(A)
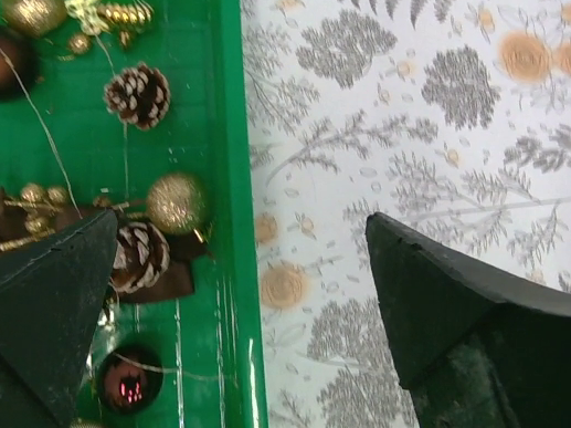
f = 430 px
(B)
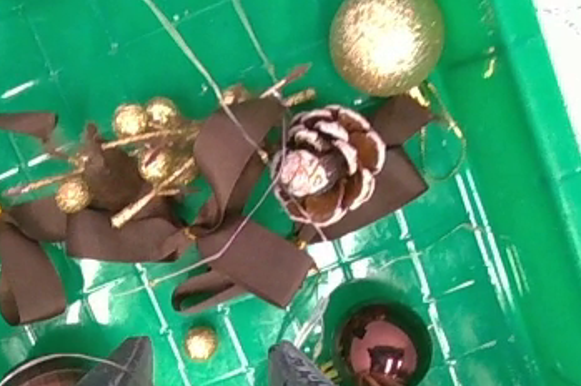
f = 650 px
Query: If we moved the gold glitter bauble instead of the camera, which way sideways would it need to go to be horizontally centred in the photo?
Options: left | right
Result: left
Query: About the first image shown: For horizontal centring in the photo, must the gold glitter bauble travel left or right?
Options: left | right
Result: right
